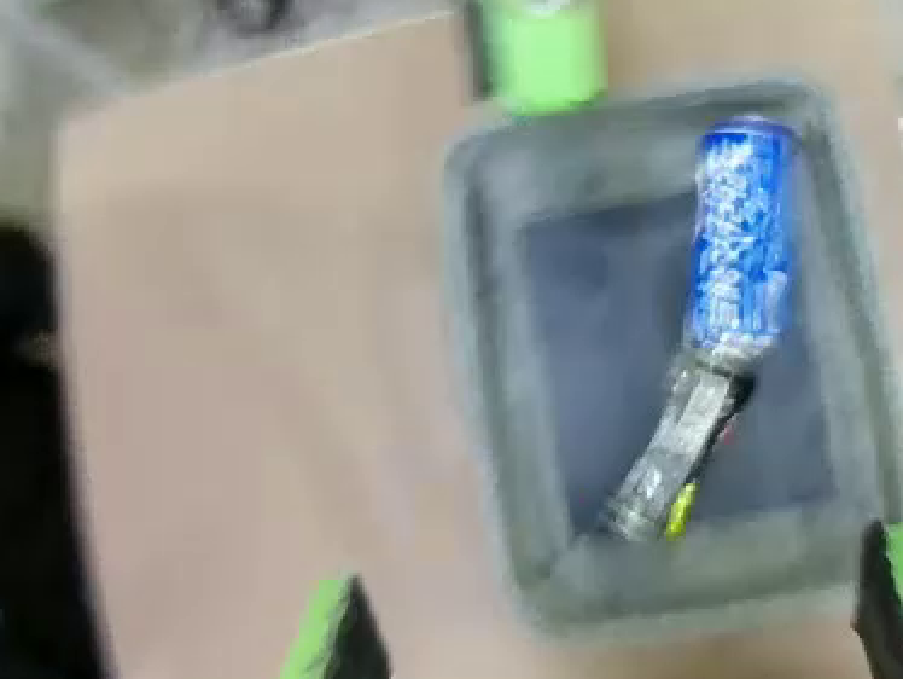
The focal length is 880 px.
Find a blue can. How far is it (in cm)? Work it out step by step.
Location: (740, 286)
Edge pixels: (733, 363), (752, 117)
Size in pixels = √((752 - 733)² + (363 - 117)²) = 247 px
Physical size ≈ 14.2 cm
Distance from the camera = focal length · physical size / size in pixels = 880 · 14.2 / 247 = 50.6 cm
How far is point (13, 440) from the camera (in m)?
0.548
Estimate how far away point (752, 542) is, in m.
0.500
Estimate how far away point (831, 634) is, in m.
0.498
